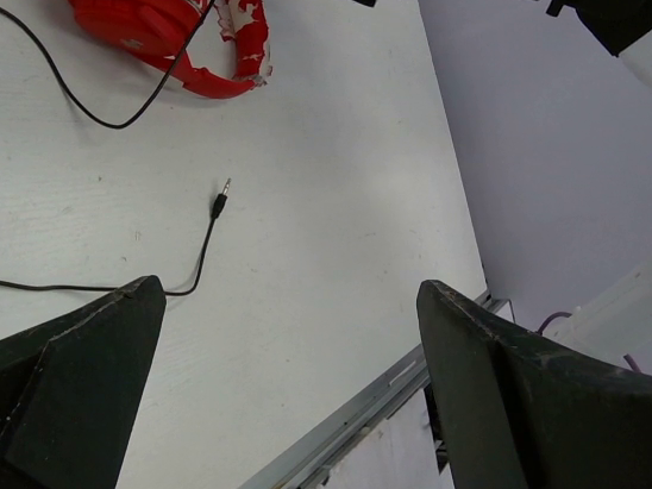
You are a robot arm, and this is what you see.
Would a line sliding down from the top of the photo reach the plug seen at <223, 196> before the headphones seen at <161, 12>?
No.
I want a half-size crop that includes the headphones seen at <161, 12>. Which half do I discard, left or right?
Right.
